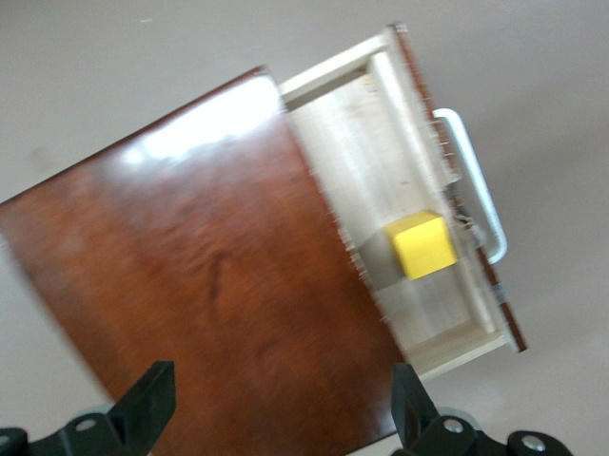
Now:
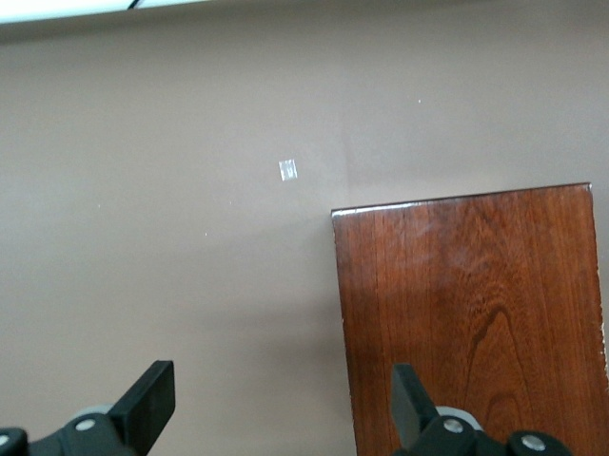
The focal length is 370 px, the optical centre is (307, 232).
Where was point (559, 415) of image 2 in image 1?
[333, 342]
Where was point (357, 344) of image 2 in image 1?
[87, 351]
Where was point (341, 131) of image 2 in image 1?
[77, 94]
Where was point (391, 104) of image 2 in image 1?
[117, 39]
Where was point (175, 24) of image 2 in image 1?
out of view
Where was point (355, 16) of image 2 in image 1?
out of view
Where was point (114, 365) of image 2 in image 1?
out of view
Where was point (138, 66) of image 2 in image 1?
out of view
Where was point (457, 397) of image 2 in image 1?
[219, 364]
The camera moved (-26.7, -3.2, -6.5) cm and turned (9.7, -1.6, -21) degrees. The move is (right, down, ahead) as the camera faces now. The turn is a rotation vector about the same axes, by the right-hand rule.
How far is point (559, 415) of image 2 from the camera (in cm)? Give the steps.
Same point in image 1: (333, 342)
Lens distortion: small
With the camera's turn undone = (333, 342) rotated by (-9.7, 1.6, 21) degrees = (289, 417)
Disparity in x = 289 - 559 = -270 px
Pixels from centre = 289 - 307 = -18 px
Depth = (focal length * move right - pixels from centre * move ahead) / disparity = (370 * (-26.7) - (-18) * (-6.5)) / (-270) = (-9879 - 117) / (-270) = -9996 / (-270) = 37.0 cm
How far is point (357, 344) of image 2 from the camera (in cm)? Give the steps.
Same point in image 1: (87, 351)
Lens distortion: small
With the camera's turn undone = (87, 351) rotated by (-9.7, 1.6, 21) degrees = (50, 329)
Disparity in x = 50 - 357 = -307 px
Pixels from centre = 50 - 307 = -257 px
Depth = (focal length * move right - pixels from centre * move ahead) / disparity = (370 * (-26.7) - (-257) * (-6.5)) / (-307) = (-9879 - 1670.5) / (-307) = -11549.5 / (-307) = 37.6 cm
